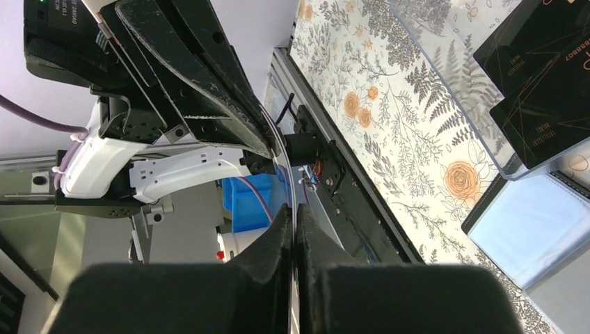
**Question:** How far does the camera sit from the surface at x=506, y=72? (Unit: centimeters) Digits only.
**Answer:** 25.0

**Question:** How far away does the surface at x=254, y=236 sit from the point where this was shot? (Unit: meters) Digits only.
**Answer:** 0.873

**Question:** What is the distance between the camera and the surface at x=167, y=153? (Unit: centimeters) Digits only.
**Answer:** 73.8

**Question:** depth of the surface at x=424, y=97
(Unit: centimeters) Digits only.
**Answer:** 33.8

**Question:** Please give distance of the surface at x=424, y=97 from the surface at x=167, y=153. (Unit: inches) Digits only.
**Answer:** 24.2

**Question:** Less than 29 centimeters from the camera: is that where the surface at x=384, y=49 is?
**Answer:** No.

